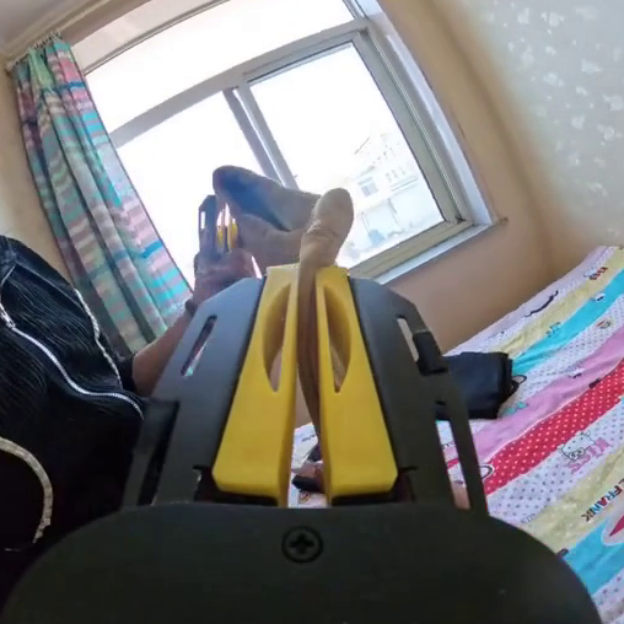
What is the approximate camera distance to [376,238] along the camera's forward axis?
177.7 centimetres

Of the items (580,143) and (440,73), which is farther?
(440,73)

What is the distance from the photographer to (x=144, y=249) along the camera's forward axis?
137.5 centimetres

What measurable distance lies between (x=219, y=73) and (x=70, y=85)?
0.779 m

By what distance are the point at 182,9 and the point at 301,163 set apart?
1.198 m

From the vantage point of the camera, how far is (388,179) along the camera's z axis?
1.722 meters

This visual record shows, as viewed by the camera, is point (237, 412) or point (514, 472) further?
point (514, 472)

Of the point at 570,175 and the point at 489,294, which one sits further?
the point at 489,294

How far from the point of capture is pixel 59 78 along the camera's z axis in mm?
1121

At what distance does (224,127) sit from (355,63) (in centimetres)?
82.4

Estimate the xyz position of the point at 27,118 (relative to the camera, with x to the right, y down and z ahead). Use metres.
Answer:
(-1.424, -0.927, 1.159)

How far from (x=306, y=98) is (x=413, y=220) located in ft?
2.885

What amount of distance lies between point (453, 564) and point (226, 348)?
0.224 ft

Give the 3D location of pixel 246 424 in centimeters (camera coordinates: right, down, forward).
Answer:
(-1.4, 2.4, 7.1)

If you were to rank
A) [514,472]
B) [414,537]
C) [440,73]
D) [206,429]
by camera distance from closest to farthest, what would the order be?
[414,537] < [206,429] < [514,472] < [440,73]

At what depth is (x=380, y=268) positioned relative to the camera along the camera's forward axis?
170.2cm

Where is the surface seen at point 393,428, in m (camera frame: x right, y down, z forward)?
(0.017, 0.025, 0.070)

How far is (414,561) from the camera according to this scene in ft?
0.148

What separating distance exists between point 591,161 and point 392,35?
1.172 metres

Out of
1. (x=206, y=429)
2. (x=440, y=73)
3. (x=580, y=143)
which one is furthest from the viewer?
(x=440, y=73)

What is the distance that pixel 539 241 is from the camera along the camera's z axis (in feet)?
5.255

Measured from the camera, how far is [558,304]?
109.8 cm

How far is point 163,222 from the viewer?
5.359ft
